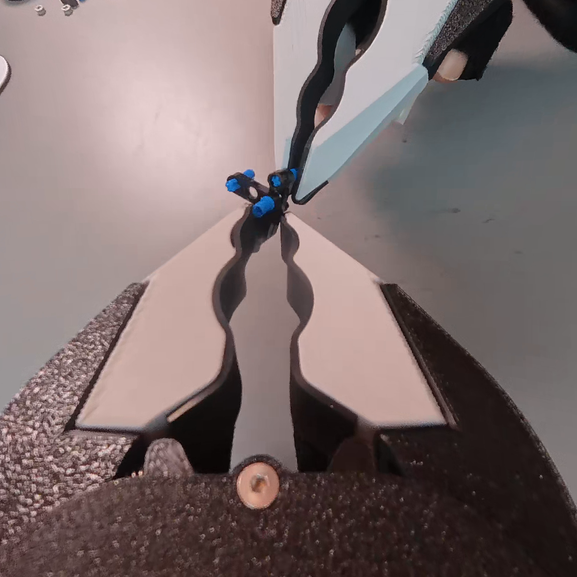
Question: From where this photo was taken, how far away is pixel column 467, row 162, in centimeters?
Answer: about 20.3 cm

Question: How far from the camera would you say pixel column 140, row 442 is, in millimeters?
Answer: about 64 mm

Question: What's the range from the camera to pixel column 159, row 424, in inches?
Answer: about 2.6 in

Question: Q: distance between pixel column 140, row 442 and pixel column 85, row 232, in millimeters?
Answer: about 184 mm

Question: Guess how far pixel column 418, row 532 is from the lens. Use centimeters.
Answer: about 5.2 cm

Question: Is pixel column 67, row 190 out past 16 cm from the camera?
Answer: yes

